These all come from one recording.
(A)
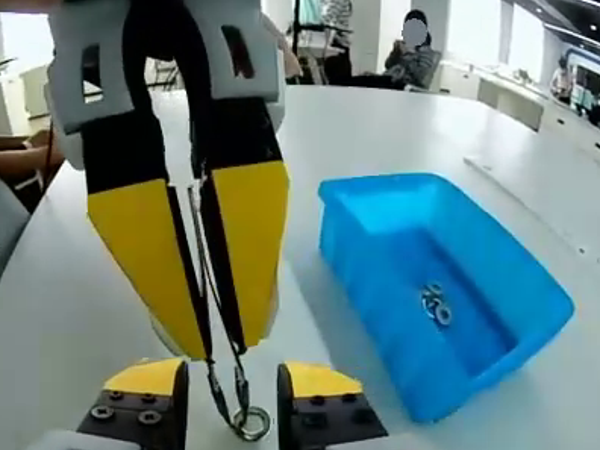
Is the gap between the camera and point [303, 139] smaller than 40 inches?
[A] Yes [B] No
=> A
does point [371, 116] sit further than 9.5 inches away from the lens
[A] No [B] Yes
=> B
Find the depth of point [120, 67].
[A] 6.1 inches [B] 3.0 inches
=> B
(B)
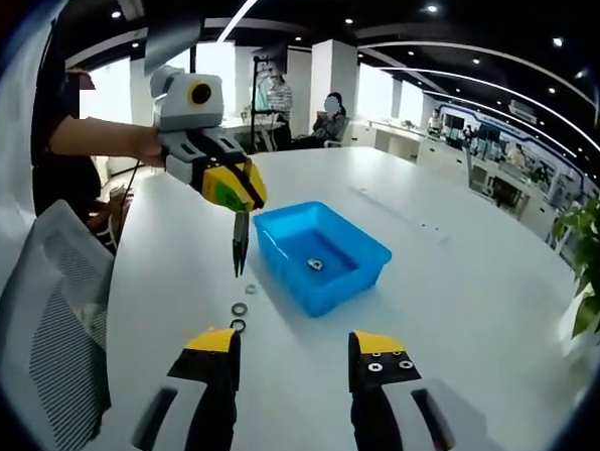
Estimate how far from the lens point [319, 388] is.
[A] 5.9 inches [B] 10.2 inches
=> A
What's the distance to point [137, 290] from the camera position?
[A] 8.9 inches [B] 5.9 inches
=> A
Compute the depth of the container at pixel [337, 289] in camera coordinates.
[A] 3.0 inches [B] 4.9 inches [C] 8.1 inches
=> C
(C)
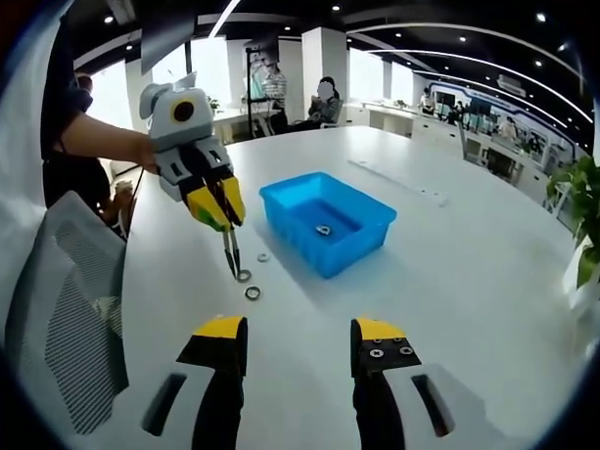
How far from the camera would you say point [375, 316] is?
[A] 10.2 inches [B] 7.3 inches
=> B
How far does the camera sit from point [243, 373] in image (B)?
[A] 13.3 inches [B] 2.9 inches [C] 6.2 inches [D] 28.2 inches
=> C
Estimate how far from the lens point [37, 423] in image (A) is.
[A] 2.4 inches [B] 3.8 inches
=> B
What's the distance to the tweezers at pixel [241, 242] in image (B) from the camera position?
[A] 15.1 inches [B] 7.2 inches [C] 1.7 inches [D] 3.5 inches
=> B
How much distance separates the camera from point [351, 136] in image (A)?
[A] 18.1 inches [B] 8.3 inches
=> A
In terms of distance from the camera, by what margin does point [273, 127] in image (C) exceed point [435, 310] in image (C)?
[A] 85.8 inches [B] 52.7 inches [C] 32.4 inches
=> A
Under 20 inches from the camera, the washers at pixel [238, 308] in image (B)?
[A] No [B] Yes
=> B
